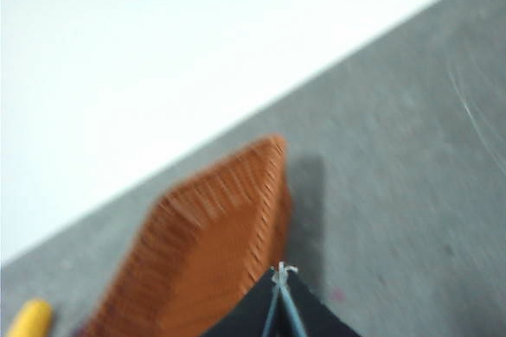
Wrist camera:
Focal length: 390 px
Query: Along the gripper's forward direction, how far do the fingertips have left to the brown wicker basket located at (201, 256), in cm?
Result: Projected onto the approach axis, the distance from the fingertips to the brown wicker basket located at (201, 256) comes to 28.5 cm.
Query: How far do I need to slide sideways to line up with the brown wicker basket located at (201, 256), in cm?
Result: In the left-right direction, the brown wicker basket located at (201, 256) is displaced from the claw by 9.4 cm left.
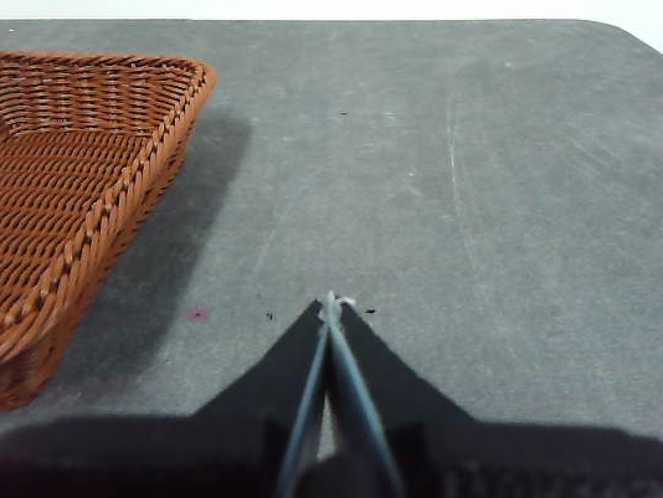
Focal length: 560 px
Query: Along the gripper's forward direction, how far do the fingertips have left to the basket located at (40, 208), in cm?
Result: Projected onto the approach axis, the distance from the fingertips to the basket located at (40, 208) comes to 21.4 cm.
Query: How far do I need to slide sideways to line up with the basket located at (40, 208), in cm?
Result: In the left-right direction, the basket located at (40, 208) is displaced from the claw by 18.0 cm left.
